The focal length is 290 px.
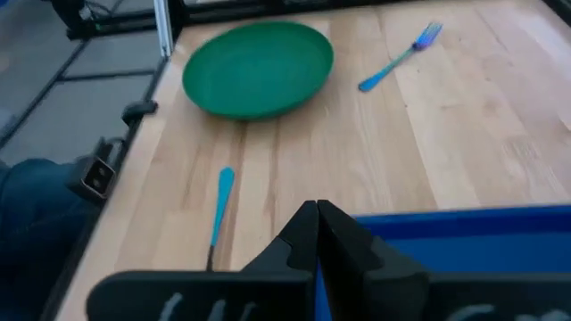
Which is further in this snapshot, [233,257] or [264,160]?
[264,160]

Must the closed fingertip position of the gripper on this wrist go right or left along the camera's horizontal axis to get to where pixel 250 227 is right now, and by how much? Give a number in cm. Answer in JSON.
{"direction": "left", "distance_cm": 5.3}

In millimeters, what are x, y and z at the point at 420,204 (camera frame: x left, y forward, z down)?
(-154, 330, 49)

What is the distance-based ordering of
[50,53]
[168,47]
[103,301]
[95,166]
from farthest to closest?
[50,53]
[168,47]
[95,166]
[103,301]

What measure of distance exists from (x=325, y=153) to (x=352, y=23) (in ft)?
1.039

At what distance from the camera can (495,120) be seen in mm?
383

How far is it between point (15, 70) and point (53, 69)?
1.224ft

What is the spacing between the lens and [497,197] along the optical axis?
322mm

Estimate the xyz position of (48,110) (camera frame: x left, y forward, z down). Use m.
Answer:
(1.706, 2.046, -0.369)

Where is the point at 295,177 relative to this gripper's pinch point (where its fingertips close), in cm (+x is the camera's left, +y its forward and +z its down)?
(-0.1, 26.4, 0.3)

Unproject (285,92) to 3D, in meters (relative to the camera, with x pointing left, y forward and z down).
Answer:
(0.002, 0.462, -0.111)

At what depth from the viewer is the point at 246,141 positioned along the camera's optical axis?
420 millimetres

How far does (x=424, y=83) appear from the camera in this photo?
44.0 centimetres

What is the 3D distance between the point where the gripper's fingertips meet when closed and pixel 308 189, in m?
0.252

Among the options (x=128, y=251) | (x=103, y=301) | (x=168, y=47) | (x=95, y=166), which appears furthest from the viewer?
(x=168, y=47)

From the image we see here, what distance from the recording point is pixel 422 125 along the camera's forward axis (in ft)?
1.296

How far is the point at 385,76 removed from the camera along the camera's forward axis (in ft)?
1.510

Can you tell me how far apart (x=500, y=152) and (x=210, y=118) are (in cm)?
40.5

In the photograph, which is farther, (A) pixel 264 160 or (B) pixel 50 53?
(B) pixel 50 53

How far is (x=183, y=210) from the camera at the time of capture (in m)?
0.367

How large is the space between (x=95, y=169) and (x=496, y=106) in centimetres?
55.1

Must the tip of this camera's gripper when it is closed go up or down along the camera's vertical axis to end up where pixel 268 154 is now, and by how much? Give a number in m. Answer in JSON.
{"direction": "up", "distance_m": 0.028}

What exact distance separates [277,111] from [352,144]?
115mm

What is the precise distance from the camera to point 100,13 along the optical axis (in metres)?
0.682

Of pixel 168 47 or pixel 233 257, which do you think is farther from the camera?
pixel 168 47

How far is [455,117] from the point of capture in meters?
0.395

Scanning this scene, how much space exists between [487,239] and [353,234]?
29.8cm
